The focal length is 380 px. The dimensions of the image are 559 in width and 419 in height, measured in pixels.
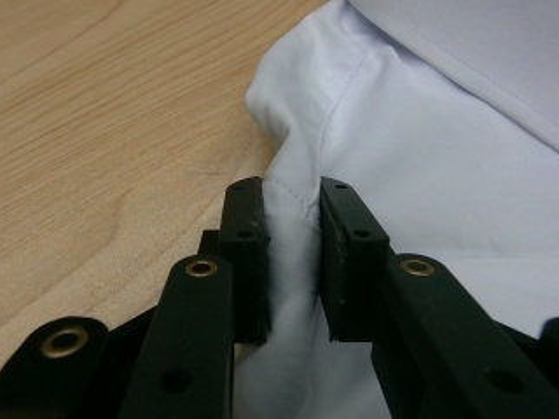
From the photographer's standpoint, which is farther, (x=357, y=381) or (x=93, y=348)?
(x=357, y=381)

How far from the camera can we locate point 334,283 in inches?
3.26

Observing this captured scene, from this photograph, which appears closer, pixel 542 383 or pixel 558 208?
pixel 542 383

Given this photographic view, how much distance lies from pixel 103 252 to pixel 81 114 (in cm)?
5.9

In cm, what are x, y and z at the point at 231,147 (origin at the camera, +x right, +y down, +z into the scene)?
(-1.7, -2.1, 12.9)

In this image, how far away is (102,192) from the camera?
0.12 metres

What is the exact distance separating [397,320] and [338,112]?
7.5 centimetres

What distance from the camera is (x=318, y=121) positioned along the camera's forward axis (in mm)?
116

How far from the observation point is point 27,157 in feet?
0.41

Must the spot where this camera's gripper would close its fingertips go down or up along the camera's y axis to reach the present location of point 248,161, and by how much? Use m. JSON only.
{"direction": "up", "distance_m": 0.023}

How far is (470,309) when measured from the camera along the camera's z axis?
0.06 metres

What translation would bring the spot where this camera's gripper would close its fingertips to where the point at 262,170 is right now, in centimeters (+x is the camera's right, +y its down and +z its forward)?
(-0.9, -1.9, 0.7)

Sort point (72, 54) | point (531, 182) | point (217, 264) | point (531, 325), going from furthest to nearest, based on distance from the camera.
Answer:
1. point (72, 54)
2. point (531, 182)
3. point (531, 325)
4. point (217, 264)

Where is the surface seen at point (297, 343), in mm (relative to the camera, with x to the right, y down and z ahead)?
(4, 30, 85)

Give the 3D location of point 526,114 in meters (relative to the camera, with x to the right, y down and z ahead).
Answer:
(0.082, -0.032, 0.130)

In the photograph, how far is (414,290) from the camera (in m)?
0.07

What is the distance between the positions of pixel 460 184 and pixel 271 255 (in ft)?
0.23

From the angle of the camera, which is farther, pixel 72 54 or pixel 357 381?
pixel 72 54

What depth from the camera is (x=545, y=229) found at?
0.11 metres

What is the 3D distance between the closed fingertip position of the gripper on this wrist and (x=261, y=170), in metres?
0.02

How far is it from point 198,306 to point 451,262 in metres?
0.07

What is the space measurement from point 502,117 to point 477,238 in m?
0.05

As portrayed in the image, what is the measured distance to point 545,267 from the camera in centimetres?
10.9

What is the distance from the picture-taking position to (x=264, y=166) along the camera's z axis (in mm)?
121

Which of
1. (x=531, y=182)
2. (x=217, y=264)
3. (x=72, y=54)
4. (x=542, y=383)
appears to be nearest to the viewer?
(x=542, y=383)

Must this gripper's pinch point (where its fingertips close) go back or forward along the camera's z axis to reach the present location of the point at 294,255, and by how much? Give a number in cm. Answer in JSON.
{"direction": "back", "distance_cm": 2.2}

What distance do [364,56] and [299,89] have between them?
33mm
